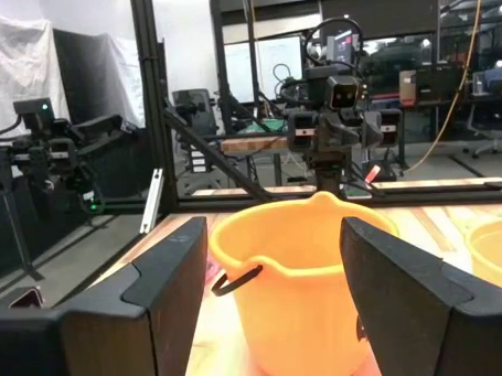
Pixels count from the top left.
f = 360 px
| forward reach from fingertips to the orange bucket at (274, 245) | 25.1 centimetres. |
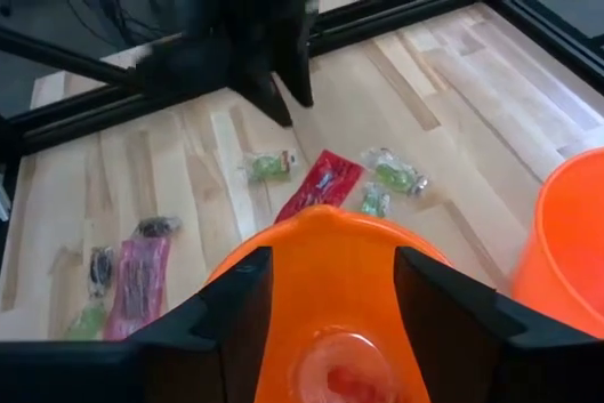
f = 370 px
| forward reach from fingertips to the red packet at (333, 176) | 31.0 centimetres. |
